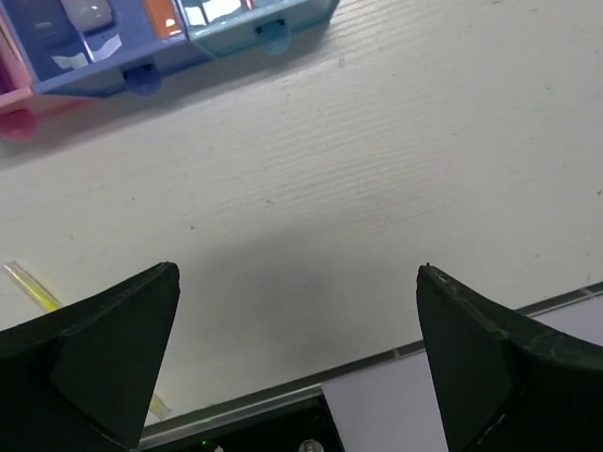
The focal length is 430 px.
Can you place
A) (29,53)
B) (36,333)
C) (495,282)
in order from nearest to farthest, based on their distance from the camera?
(36,333) → (29,53) → (495,282)

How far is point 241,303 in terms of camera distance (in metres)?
0.303

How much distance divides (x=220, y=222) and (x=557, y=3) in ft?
0.837

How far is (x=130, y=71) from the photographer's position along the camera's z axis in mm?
221

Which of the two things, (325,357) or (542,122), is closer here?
(542,122)

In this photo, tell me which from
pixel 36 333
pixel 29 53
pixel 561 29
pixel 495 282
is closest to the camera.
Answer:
pixel 36 333

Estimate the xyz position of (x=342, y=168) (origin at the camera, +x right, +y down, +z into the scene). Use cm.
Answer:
(2.7, -3.8, 28.1)

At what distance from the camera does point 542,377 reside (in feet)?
0.216

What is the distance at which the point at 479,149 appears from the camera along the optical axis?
28.1cm

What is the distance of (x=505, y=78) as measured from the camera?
0.886 feet

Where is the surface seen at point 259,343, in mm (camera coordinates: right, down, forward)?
(-30, 86, 312)

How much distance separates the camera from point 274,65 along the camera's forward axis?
0.867 feet

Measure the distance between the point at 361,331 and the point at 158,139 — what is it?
0.193m

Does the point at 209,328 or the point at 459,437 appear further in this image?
the point at 209,328

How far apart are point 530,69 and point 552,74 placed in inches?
0.60

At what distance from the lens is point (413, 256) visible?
0.978 feet

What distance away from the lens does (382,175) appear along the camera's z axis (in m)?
0.283

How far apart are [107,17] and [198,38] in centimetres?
9.2

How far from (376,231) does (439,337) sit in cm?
17.4

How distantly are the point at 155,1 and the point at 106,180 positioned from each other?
0.371 feet

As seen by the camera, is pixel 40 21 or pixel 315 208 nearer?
pixel 40 21

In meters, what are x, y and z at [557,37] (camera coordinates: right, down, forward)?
(0.163, -0.119, 0.265)

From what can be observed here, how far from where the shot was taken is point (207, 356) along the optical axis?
1.026 ft
